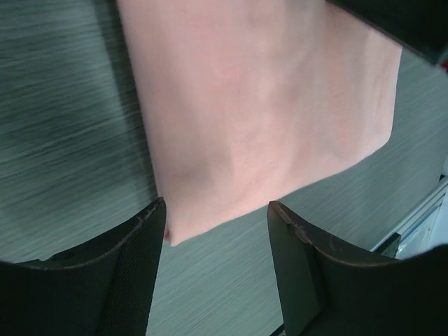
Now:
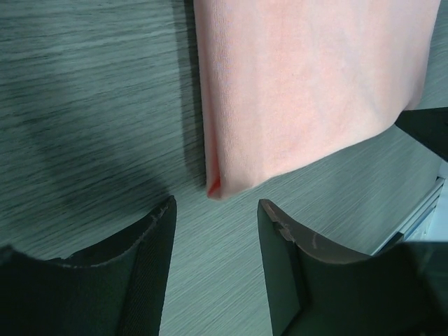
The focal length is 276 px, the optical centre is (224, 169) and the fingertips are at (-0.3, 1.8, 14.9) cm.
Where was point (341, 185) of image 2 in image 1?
[322, 201]
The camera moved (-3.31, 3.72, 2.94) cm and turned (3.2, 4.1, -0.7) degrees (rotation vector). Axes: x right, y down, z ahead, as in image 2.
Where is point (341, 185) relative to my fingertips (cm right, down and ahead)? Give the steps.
In image 1: (322, 201)
Lens distortion: small
With the camera's turn undone = (322, 201) rotated by (-3.2, -4.1, 0.7) degrees = (300, 217)
Parallax in x = 300 - 341 = -41 px
Pixels from centre = 300 - 224 = 76 px
Depth = (focal length * move right - pixels from centre * move ahead) / parallax = (276 * (-3.31) - 76 * 2.94) / (-41) = (-913.56 - 223.44) / (-41) = -1137 / (-41) = 27.7 cm
Right of the camera = (x - centre x) * depth / focal length = (341 - 224) * 27.7 / 276 = 11.7 cm
Down from the camera = (y - centre y) * depth / focal length = (185 - 169) * 27.7 / 276 = 1.6 cm
From the fingertips = (right, down, depth) - fingertips = (11.7, 1.6, 27.7) - (-0.3, 1.8, 14.9) = (12.0, -0.2, 12.8) cm
Between the fingers? no
